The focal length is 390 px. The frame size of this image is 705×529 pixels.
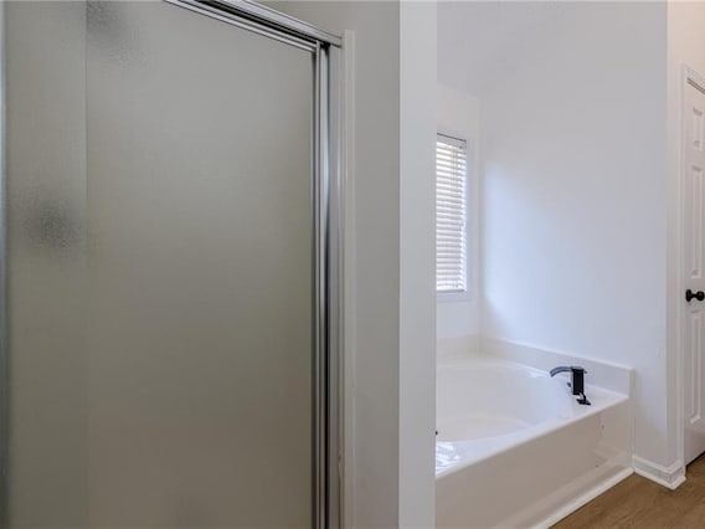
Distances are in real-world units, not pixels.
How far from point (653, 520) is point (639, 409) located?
1.72ft

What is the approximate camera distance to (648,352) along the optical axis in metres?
1.95

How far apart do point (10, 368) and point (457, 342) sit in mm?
2446

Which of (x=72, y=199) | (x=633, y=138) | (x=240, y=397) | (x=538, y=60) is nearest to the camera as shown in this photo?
(x=72, y=199)

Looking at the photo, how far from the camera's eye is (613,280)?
2099mm

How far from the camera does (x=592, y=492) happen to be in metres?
1.81

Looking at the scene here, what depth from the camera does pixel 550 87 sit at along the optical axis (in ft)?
7.76

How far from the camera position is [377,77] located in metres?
1.04

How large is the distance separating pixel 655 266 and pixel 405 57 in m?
1.75

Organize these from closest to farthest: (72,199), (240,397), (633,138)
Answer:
(72,199)
(240,397)
(633,138)

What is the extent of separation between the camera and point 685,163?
196 centimetres

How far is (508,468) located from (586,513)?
0.55 m

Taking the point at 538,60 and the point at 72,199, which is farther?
the point at 538,60

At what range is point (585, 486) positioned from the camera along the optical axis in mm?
1812

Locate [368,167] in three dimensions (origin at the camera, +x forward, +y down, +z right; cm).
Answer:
(108, -27, 4)

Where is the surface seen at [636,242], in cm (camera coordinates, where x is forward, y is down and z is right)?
(199, -11, 147)

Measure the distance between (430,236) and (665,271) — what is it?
1567 mm

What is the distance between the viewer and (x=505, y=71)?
257cm

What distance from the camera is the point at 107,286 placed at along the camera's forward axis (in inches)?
33.9

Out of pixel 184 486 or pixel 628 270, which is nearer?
pixel 184 486

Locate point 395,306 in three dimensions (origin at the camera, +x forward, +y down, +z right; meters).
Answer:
(0.99, 0.11, 0.11)

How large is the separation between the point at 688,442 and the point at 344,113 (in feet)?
8.02

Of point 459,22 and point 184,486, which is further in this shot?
point 459,22
